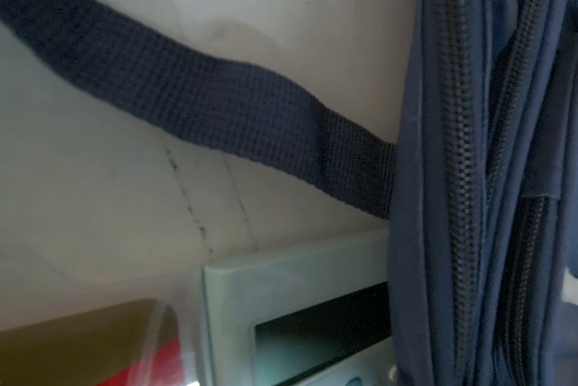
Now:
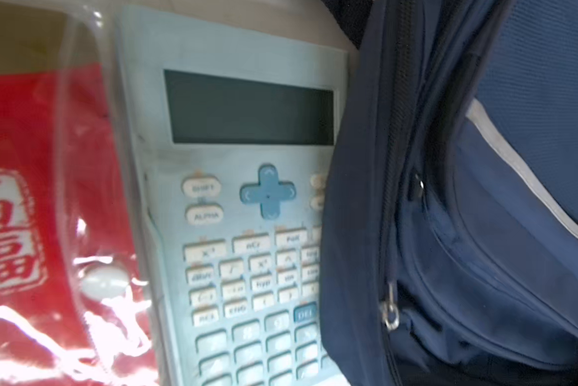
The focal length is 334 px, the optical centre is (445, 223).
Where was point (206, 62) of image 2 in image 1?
[296, 299]
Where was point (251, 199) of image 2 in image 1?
out of view
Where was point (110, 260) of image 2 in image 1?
out of view
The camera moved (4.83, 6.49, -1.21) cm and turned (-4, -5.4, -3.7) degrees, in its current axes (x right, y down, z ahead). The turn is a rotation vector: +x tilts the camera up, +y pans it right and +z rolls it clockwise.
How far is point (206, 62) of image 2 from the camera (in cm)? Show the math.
Match in image 1: (296, 299)
Lens distortion: small, but non-square pixels can throw off triangulation
Depth by eye ≈ 11.8 cm
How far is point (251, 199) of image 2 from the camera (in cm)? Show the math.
Match in image 1: out of view, so can't triangulate
Depth by eye ≈ 13.6 cm
